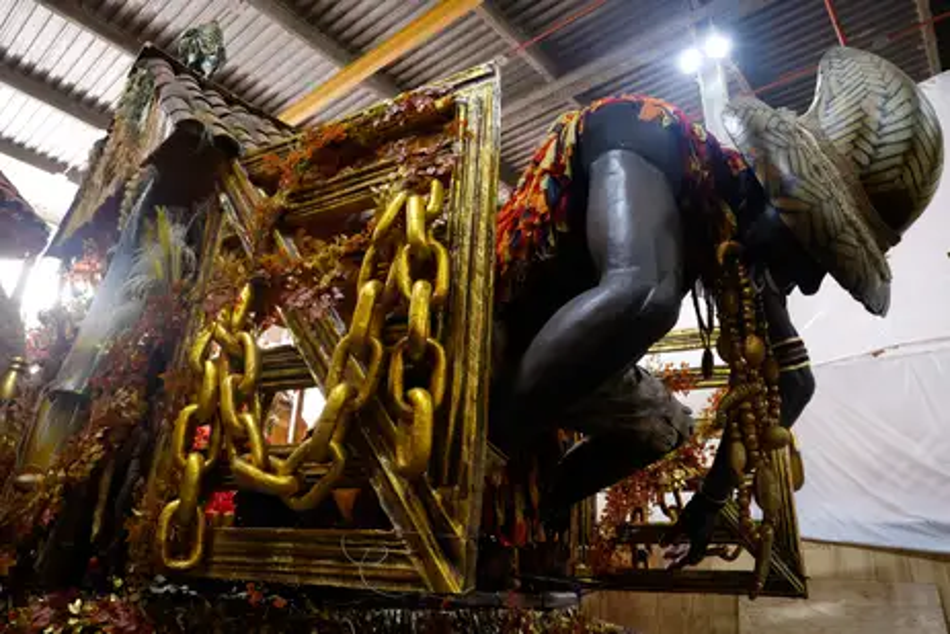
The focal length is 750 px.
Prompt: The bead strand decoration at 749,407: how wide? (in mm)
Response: The bead strand decoration at 749,407: about 337 mm.

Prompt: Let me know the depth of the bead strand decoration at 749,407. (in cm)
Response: Depth: 403.4 cm.

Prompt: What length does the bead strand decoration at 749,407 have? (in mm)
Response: It measures roughly 1900 mm.

